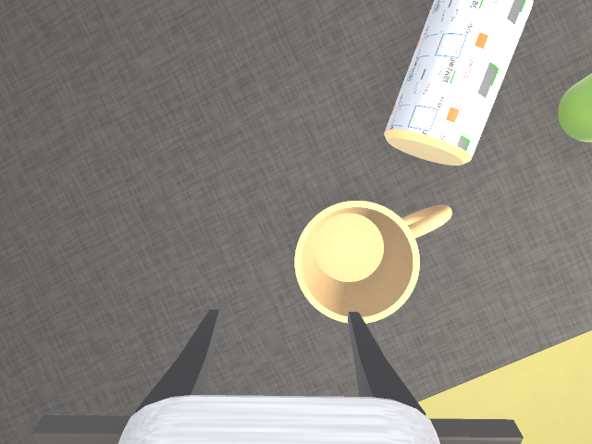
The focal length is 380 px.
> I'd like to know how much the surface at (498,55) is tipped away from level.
31°
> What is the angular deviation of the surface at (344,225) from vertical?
90°
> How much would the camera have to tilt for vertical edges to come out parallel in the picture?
85°
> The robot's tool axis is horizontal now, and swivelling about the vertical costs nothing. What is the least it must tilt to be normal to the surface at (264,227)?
90°
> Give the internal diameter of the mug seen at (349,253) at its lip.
7 cm
